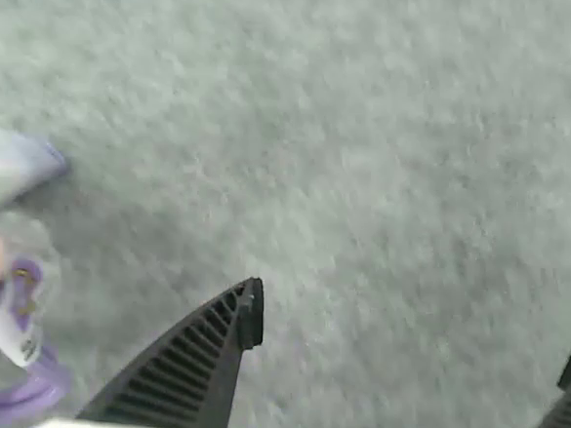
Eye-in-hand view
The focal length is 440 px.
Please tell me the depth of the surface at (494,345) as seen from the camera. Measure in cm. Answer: 21 centimetres
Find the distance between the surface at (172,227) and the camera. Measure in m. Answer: 0.22 metres
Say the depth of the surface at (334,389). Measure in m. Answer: 0.20 metres
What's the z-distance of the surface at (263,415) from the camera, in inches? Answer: 8 inches
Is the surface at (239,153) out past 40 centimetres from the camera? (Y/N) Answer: N
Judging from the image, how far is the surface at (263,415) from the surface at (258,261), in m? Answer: 0.07 metres
